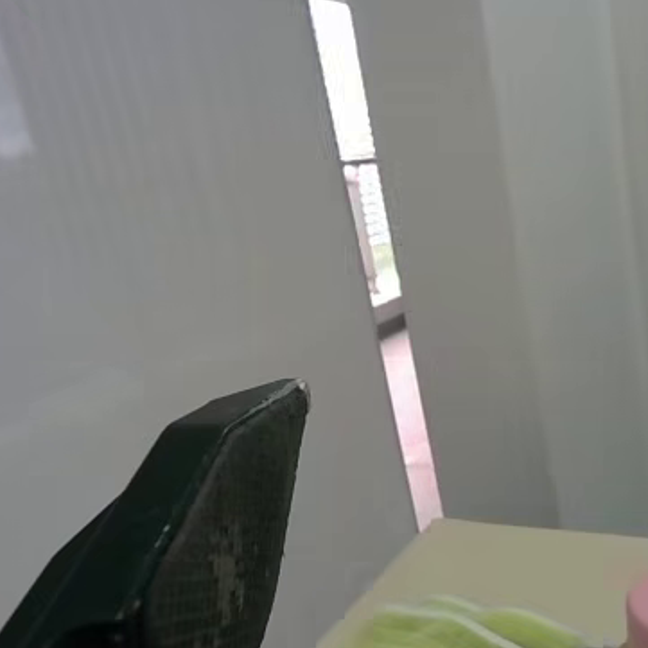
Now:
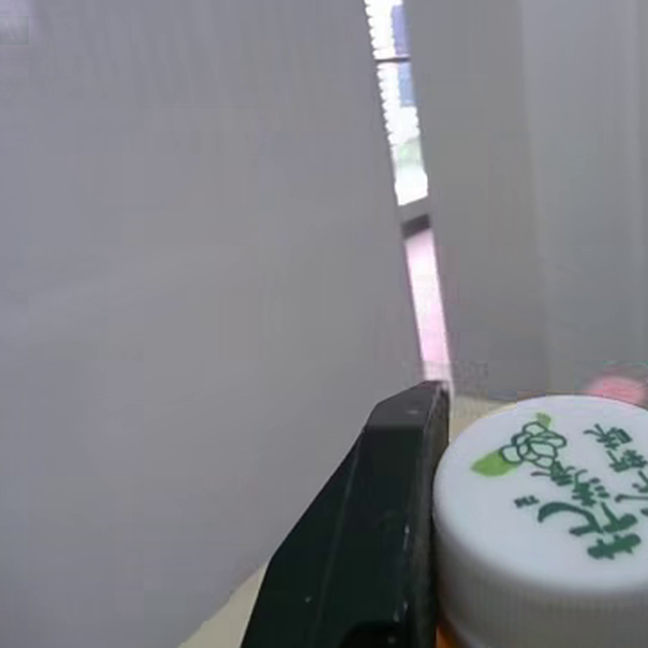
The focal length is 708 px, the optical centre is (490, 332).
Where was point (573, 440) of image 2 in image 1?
out of view
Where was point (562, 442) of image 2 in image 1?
out of view
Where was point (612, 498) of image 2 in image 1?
out of view
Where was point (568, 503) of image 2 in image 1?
out of view
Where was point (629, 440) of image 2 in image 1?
moved
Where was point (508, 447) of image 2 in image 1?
moved
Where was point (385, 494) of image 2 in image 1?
on the gripper
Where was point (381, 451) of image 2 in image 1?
on the gripper
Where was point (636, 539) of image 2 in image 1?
out of view
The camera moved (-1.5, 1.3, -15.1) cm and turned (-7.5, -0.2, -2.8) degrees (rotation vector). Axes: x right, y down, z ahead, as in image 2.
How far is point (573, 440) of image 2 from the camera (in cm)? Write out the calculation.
Same point in image 1: out of view, so can't triangulate
Depth by eye ≈ 7.9 cm
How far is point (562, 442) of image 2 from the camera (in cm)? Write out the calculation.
Same point in image 1: out of view, so can't triangulate
Depth by eye ≈ 7.8 cm
